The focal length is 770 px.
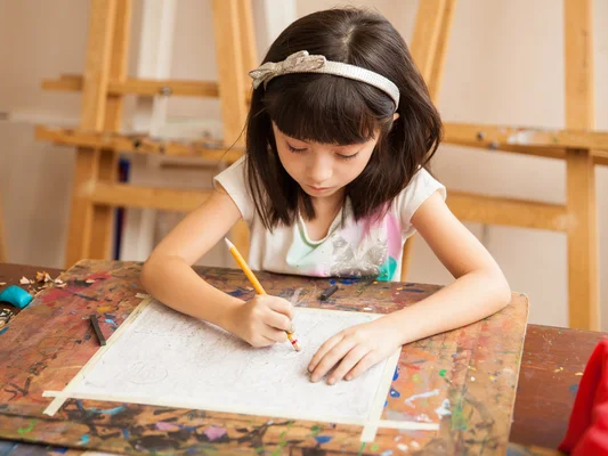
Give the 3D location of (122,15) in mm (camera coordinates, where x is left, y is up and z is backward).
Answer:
(525, 616, -2233)

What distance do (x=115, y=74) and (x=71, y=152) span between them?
1.89 feet

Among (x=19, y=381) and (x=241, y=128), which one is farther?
(x=241, y=128)

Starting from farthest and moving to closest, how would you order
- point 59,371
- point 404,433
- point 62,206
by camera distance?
point 62,206 → point 59,371 → point 404,433

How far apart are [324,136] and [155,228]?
1.58 meters

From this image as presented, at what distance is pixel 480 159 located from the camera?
229cm

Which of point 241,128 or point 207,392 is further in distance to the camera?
point 241,128

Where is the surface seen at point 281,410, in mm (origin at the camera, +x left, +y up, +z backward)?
(27, -216, -907)

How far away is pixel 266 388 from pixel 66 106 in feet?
6.53

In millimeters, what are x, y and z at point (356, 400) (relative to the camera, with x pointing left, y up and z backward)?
(-63, -208, -928)

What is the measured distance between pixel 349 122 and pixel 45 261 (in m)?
1.97

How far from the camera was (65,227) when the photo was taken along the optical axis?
2.79m

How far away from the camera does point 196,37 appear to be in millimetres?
2474

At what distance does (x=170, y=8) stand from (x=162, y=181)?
22.0 inches

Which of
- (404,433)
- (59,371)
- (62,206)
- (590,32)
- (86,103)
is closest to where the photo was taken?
(404,433)

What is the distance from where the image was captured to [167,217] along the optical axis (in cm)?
265

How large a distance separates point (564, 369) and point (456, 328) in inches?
6.3

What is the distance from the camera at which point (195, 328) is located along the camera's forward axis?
114 cm

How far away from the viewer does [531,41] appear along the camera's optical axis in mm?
2167

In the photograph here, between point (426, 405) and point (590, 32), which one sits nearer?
point (426, 405)

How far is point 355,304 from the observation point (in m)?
1.20

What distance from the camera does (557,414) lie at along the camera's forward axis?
930mm

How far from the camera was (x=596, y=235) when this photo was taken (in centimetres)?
193
